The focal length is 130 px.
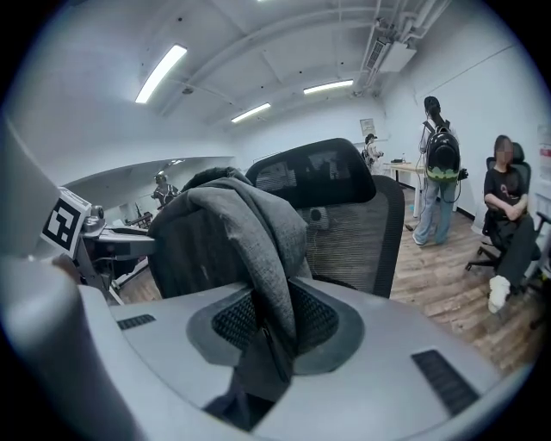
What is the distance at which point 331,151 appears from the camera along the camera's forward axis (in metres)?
0.283

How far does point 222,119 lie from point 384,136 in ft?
18.708

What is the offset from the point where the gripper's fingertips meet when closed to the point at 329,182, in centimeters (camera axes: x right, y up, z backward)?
(13.8, 14.0, -19.9)

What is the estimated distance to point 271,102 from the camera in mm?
3574

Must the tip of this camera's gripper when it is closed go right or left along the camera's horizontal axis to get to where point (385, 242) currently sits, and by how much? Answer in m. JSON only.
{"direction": "right", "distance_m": 0.297}

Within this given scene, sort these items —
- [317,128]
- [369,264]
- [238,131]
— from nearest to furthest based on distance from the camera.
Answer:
[369,264] < [317,128] < [238,131]

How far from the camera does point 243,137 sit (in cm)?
493.2

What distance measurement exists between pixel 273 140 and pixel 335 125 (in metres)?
2.350

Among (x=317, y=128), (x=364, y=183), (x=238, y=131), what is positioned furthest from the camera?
(x=238, y=131)

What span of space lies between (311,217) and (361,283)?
0.788ft

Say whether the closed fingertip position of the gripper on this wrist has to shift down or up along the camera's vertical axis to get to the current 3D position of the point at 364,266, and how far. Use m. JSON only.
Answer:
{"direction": "down", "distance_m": 0.084}

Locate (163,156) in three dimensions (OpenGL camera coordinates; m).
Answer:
(-3.021, 1.616, -2.625)

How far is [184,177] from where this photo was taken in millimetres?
5315

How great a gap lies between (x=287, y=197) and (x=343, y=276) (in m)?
0.280

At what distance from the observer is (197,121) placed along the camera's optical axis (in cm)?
340.9

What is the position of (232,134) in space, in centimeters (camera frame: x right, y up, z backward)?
(-194.6, 359.1, -497.4)

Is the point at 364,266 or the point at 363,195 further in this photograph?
the point at 364,266

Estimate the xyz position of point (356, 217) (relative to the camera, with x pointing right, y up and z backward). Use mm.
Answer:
(215, -1, -316)

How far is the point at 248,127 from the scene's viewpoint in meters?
4.680

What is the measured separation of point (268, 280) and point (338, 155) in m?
0.306

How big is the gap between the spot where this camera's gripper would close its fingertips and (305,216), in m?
0.291

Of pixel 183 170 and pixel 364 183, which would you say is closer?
pixel 364 183

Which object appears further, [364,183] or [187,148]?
[187,148]

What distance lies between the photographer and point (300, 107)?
3.809 metres

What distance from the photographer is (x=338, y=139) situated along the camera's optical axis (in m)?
0.269

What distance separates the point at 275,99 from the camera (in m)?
3.415

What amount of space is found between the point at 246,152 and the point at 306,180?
18.703 ft
